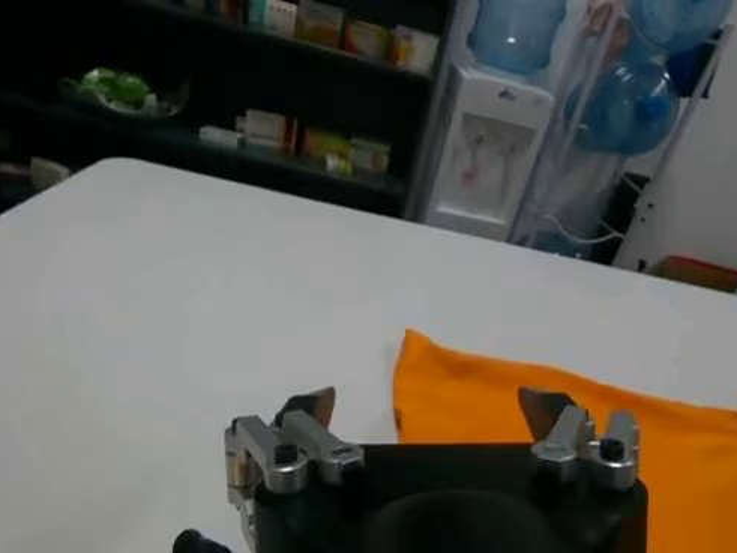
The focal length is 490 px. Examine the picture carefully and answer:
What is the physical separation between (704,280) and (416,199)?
4.403 feet

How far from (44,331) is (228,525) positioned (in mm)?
187

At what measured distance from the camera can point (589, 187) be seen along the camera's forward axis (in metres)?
1.940

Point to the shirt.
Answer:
[646,451]

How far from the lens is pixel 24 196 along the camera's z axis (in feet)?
5.839

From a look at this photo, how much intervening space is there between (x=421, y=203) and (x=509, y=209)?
12.00 inches

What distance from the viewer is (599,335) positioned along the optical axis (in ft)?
1.514

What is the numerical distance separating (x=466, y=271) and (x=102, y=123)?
1.504 meters

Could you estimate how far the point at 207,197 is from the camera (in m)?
0.548

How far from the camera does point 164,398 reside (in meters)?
0.304

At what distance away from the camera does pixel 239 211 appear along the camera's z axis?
0.539m

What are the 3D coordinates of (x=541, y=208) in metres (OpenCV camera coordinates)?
(0.685, -0.270, 1.904)

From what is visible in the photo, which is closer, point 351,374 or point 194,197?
point 351,374

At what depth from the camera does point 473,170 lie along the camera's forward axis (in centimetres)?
157.4

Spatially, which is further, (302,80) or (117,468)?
(302,80)

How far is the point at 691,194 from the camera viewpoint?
1.938m

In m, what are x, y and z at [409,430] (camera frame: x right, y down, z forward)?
(0.026, 0.098, 0.313)
